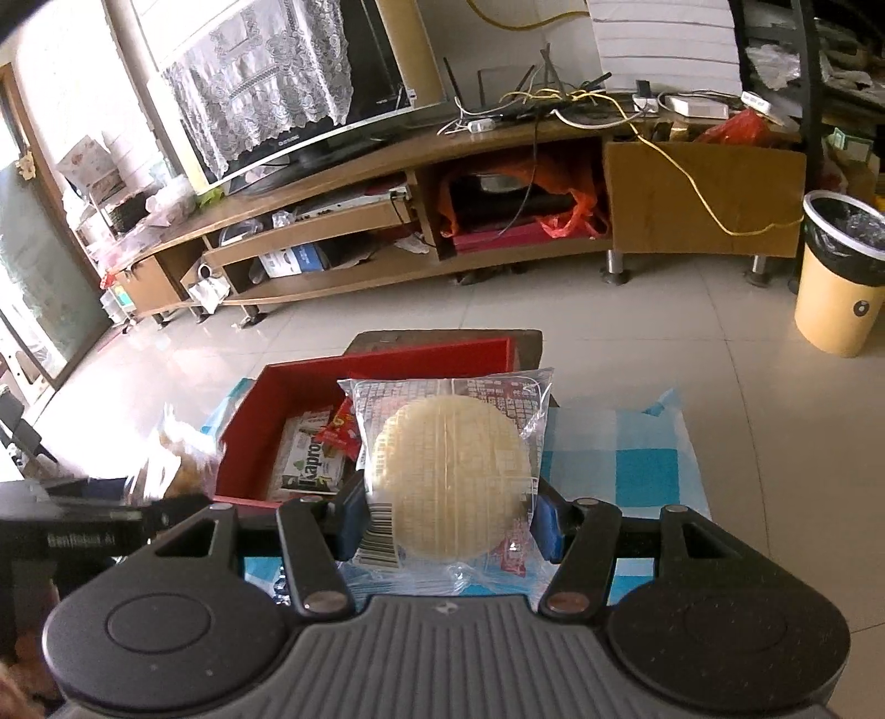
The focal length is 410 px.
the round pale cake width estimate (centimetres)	5
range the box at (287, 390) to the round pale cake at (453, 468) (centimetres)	39
